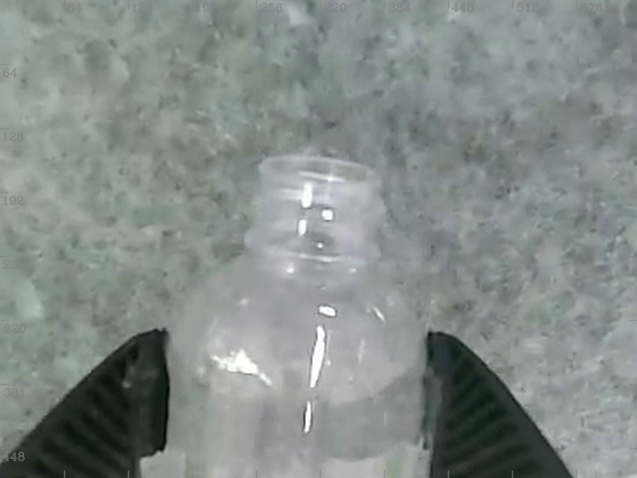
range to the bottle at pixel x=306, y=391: 0.14 m
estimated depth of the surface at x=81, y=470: 0.09 m
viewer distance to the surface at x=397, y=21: 0.13 m
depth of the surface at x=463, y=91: 0.14 m
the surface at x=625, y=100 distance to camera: 0.14 m
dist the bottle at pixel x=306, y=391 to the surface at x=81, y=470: 0.06 m
